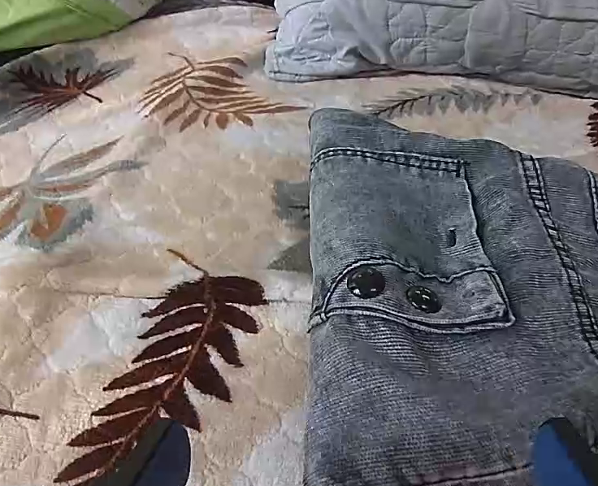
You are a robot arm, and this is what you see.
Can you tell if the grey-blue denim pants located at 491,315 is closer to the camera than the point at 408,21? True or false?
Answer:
true
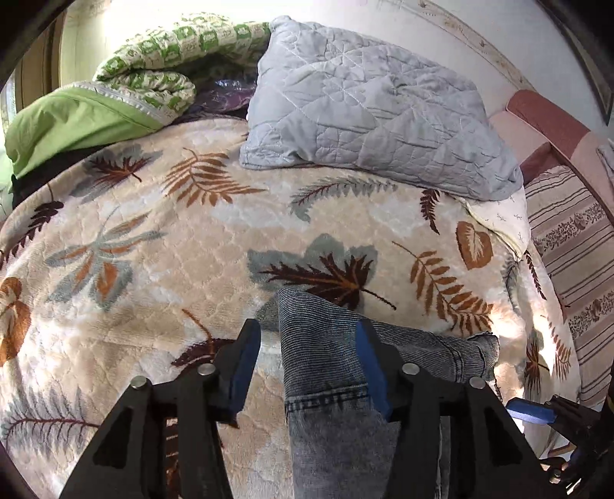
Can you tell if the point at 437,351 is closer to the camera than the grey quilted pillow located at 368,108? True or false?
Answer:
true
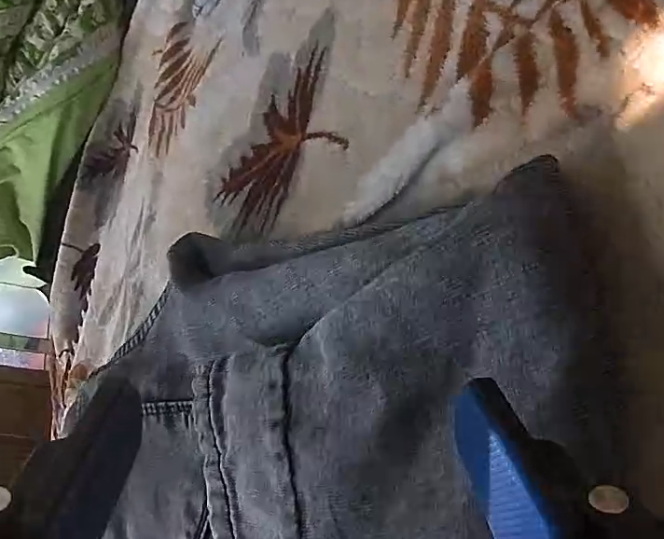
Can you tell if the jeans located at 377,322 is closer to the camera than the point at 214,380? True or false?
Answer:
true
